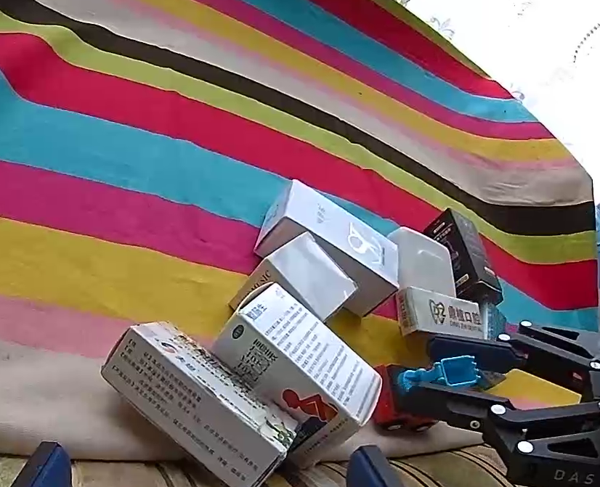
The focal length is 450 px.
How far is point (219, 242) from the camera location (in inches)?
9.89

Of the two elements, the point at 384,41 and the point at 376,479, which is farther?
the point at 384,41

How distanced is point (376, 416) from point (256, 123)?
0.252 metres

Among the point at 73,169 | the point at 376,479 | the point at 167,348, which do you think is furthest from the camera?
the point at 73,169

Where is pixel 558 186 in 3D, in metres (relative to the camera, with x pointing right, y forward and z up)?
(0.399, 0.602, 0.103)

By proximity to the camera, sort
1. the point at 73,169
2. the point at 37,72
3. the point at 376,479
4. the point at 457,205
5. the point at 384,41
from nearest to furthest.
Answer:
the point at 376,479 → the point at 73,169 → the point at 37,72 → the point at 457,205 → the point at 384,41

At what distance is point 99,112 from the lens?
0.267 m

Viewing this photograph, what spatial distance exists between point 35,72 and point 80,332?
0.649 feet

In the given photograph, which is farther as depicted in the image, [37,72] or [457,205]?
[457,205]

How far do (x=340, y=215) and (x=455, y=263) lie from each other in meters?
0.144

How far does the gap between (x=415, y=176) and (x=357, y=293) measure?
0.906 ft

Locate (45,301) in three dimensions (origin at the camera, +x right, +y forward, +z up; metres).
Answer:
(-0.108, 0.167, -0.022)

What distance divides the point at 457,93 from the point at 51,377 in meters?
0.728

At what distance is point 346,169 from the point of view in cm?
40.2

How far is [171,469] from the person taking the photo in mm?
144

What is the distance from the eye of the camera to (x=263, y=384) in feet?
0.550

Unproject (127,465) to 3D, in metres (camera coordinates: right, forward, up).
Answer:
(-0.060, 0.137, -0.079)

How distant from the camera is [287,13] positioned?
0.541 meters

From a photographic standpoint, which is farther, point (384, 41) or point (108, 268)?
point (384, 41)

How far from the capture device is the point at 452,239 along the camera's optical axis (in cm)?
37.5

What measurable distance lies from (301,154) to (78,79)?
18.6cm

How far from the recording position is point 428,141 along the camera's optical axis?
0.601 metres

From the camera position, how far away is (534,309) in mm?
497
